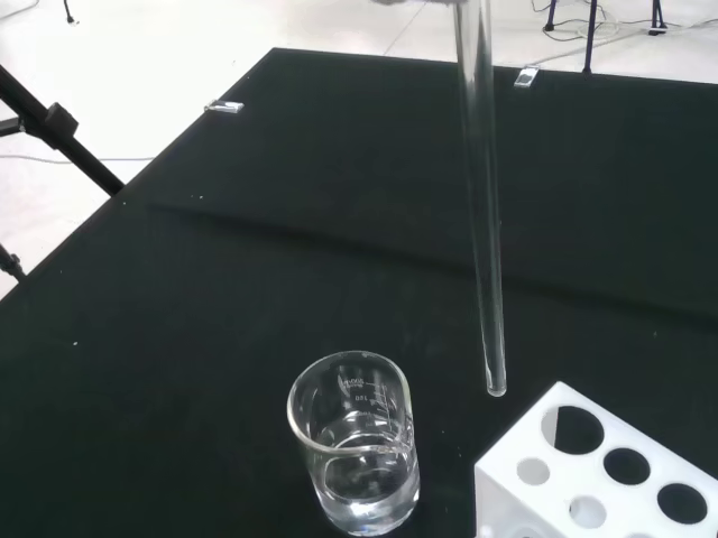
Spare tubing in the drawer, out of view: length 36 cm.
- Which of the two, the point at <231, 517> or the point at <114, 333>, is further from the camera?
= point at <114, 333>
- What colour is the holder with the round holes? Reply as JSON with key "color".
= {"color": "white"}
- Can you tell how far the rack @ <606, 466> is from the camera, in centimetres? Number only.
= 33.9
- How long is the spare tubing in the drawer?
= 36 cm
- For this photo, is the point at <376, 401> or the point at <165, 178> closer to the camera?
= point at <376, 401>
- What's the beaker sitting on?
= The beaker is on the black surface.
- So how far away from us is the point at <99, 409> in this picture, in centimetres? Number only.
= 51.0
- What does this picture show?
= A clear glass tube hangs over a black surface that also holds a glass beaker and a white block with round holes.
